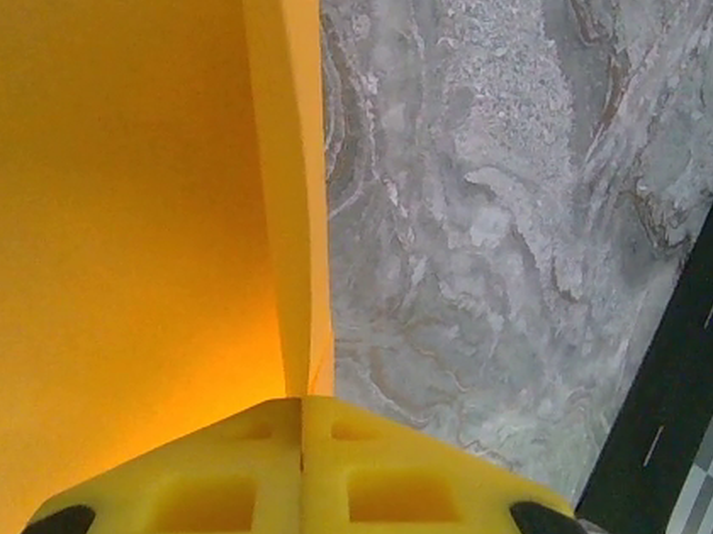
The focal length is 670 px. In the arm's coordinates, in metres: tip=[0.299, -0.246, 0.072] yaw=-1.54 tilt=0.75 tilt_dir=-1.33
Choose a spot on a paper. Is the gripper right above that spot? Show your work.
Paper: at (75, 217)
Going straight down, the gripper lands at: (131, 315)
Gap right in the image: about -0.007 m
Gap up in the image: about 0.021 m
Image right, in the arm's axes = (cos(yaw), sin(yaw)) = (cos(-1.54), sin(-1.54)) = (0.031, -1.000)
Image up, in the arm's axes = (-sin(yaw), cos(yaw)) = (1.000, 0.031)
Move = gap right * image right + gap up * image up = -0.007 * (0.031, -1.000) + 0.021 * (1.000, 0.031) = (0.021, 0.008) m
Target = tip + move = (0.299, -0.246) + (0.021, 0.008) = (0.320, -0.238) m
Distance to move = sqrt(0.021^2 + 0.008^2) = 0.022 m
Lined up (within 0.02 m)? 0.022 >= 0.02, so no
